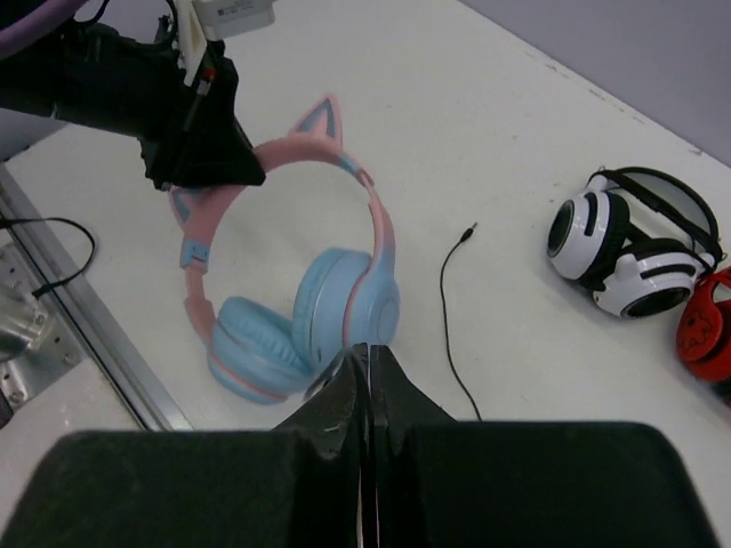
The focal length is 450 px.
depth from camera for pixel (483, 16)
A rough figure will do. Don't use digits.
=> twenty-eight inches
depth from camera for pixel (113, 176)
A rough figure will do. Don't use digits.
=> twenty-four inches
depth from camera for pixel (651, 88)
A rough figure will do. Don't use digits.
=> twenty-three inches
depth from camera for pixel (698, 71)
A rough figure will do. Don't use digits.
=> twenty-one inches
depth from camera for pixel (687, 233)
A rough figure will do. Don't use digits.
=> nineteen inches
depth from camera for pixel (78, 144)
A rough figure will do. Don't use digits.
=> twenty-five inches
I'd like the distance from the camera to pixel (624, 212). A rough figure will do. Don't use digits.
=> seventeen inches
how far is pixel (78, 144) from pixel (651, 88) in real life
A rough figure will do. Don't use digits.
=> thirty-one inches
